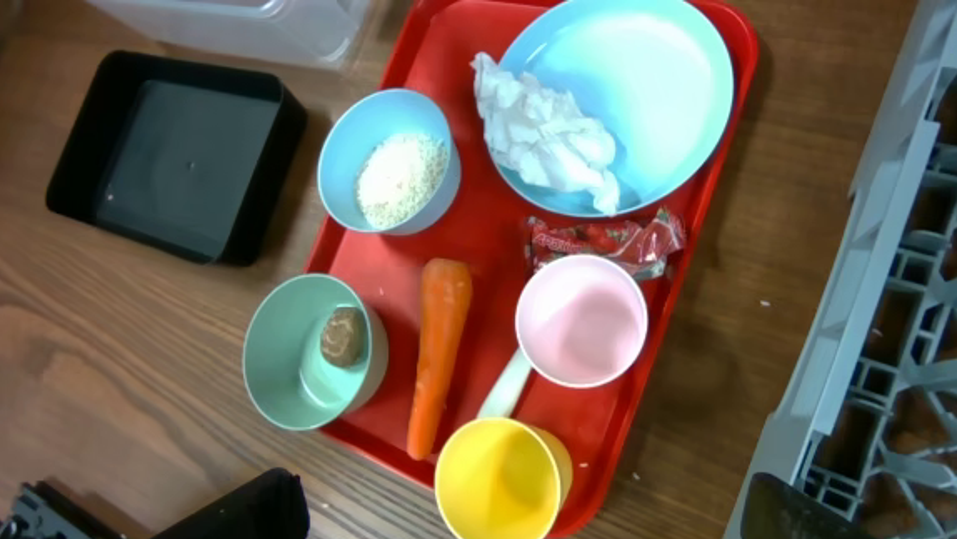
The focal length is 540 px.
The carrot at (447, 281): how far in front of the fingers, along the direction the hand points in inches? No need to be exact.
11 in

Side of the yellow cup with respect to the end effector: left or right?
left

Is the red wrapper right of the gripper or left of it?
right

In gripper coordinates, how is the white tissue offset from the fingertips in inches? No need to be exact.
1 in to the right, 0 in up, 13 in forward

L/R offset to the carrot from the tips in inches? No need to be exact.
2 in to the left

Estimate how far from the lens the yellow cup is. [inches] No need to be exact.
15 in

From the fingertips, how far forward (along the gripper axis) is the red wrapper in inches? No need to be exact.
11 in

